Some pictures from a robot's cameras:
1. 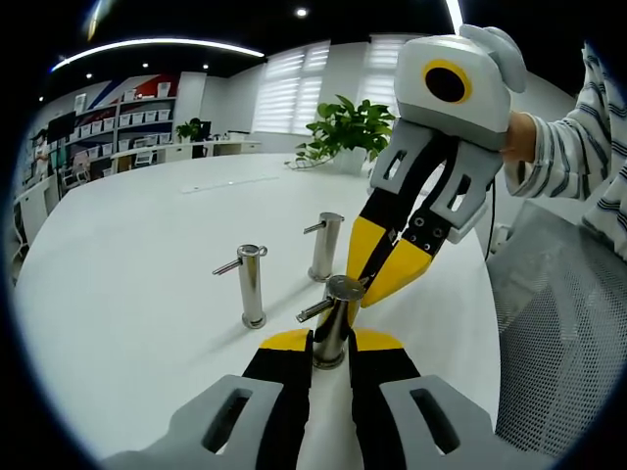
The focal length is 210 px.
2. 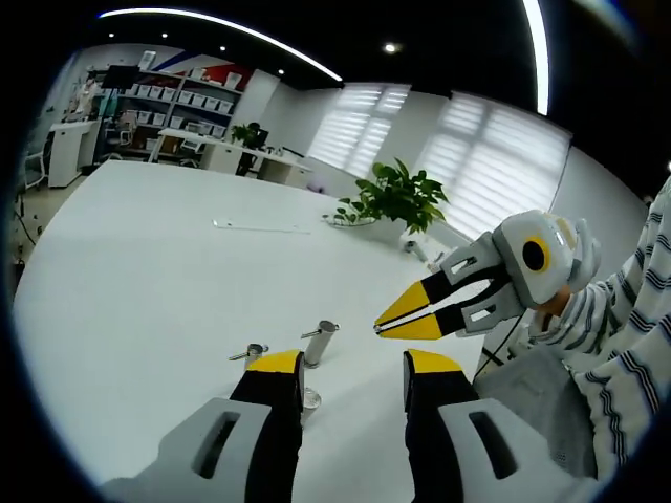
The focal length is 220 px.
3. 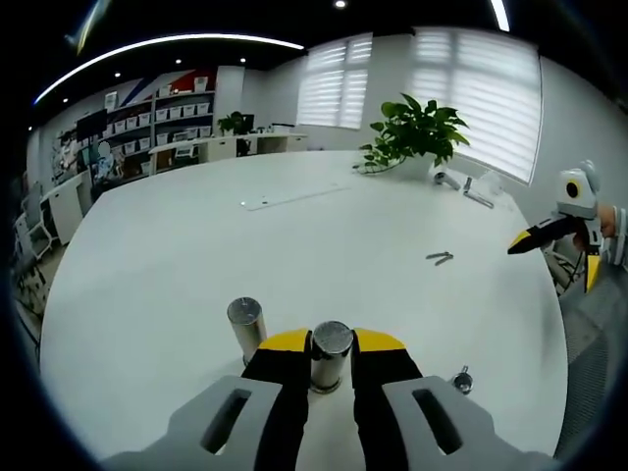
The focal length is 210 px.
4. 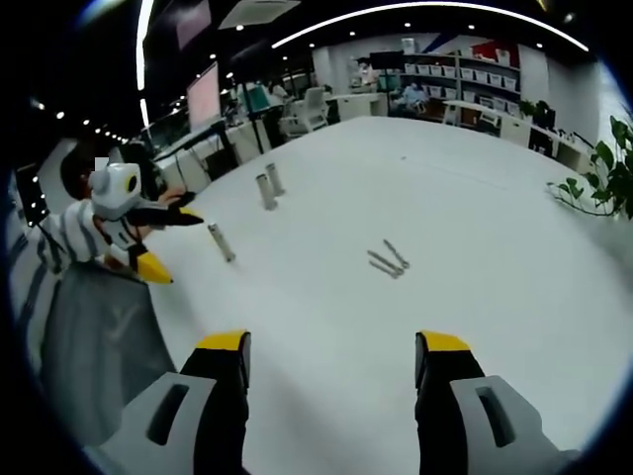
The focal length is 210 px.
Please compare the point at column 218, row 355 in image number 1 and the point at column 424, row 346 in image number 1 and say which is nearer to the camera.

point at column 218, row 355 in image number 1

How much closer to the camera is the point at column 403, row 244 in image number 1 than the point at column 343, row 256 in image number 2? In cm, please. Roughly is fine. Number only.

50

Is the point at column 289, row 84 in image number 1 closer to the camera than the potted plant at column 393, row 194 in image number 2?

nope

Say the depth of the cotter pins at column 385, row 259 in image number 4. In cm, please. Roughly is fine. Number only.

24

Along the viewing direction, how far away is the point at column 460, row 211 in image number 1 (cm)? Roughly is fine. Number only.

10

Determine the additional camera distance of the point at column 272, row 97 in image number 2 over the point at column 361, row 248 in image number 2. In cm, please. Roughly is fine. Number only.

342

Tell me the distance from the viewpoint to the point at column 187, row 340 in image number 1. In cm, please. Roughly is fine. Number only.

11

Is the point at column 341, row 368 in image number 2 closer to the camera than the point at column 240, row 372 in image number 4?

nope

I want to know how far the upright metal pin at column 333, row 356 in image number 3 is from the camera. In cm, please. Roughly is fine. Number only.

9

